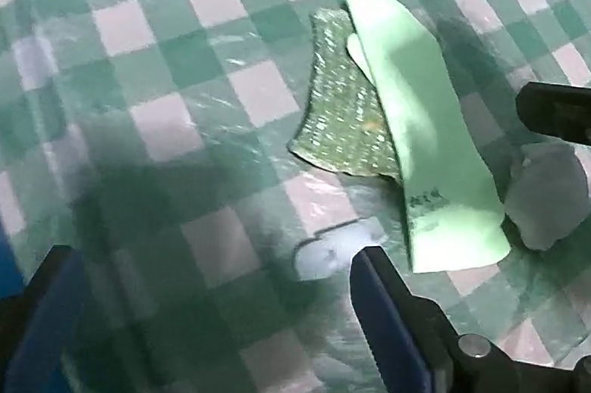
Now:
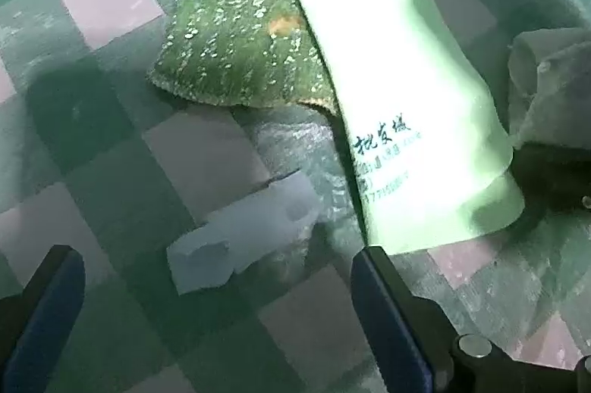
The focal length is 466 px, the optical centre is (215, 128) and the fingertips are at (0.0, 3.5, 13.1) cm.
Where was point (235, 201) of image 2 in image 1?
[335, 228]
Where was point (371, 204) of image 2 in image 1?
[414, 238]
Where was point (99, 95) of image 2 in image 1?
[258, 155]
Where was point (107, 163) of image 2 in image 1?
[261, 198]
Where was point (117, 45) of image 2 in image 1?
[270, 126]
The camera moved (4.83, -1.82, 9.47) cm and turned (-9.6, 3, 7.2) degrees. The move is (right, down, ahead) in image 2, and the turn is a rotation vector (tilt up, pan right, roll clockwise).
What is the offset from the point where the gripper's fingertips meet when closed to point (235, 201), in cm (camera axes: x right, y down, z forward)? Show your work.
Match in image 1: (335, 228)
Lens distortion: too large to triangulate
Depth by eye ≈ 14.9 cm
Right of the camera = (x − centre x) × depth / focal length = (235 − 215) × 14.9 / 466 = 0.6 cm
Down from the camera = (y − centre y) × depth / focal length = (201 − 128) × 14.9 / 466 = 2.3 cm
Offset = (right, down, depth) − fingertips = (0.6, 2.3, 14.9) − (0.0, 3.5, 13.1) = (0.6, -1.2, 1.8) cm
Between the fingers? no
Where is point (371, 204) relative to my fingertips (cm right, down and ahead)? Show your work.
Match in image 1: (414, 238)
Lens distortion: too large to triangulate
Depth by eye ≈ 14.2 cm
Right of the camera ≈ 5.0 cm
Down from the camera ≈ 2.4 cm
Offset = (right, down, depth) − fingertips = (5.0, 2.4, 14.2) − (0.0, 3.5, 13.1) = (5.0, -1.1, 1.1) cm
Between the fingers? no
